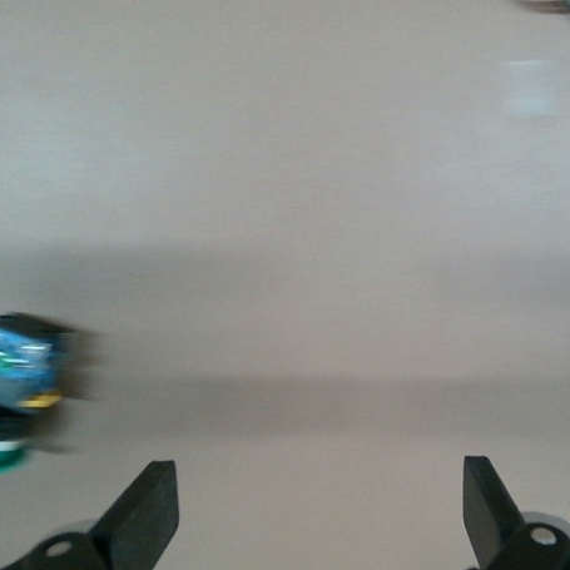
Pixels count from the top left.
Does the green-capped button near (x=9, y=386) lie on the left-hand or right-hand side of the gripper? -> Left for the green-capped button near (x=9, y=386).
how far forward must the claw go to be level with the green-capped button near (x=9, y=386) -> 8.1 cm in the pointing direction.
